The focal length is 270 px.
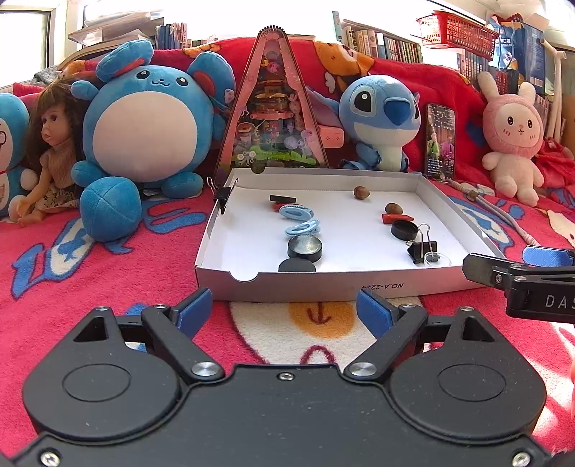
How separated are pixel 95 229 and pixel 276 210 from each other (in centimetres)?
21.9

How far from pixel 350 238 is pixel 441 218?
15.3cm

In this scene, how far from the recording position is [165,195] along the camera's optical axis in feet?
1.219

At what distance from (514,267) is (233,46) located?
1.587 ft

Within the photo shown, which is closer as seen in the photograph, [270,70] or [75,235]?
[75,235]

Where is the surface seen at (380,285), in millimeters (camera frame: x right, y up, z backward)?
(75, -47, -200)

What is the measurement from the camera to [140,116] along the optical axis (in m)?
0.281

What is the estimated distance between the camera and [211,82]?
1.120ft

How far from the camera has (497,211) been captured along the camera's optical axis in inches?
14.10

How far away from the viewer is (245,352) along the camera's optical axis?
169mm

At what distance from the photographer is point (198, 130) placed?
1.111 ft

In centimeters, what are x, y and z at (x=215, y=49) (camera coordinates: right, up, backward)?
(-12.0, 30.4, -37.8)

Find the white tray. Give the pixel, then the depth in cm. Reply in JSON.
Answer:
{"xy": [323, 286], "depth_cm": 19.8}

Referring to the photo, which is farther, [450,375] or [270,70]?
[270,70]

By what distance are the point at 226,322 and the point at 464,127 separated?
61.9 centimetres

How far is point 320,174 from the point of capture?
387mm

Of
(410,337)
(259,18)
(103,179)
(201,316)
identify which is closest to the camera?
(410,337)

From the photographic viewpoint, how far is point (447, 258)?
0.852 ft
